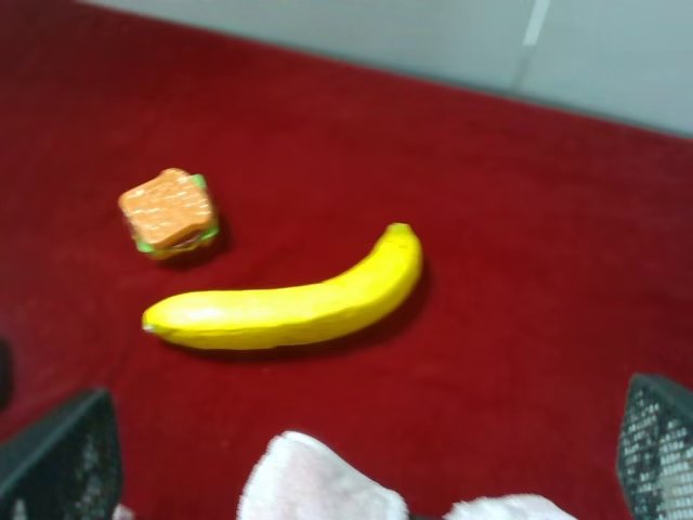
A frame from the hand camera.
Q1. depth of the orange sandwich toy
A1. It's about 0.447 meters away.

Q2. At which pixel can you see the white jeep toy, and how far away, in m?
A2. I can't find the white jeep toy in this picture.

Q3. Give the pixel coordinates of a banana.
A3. <293, 303>

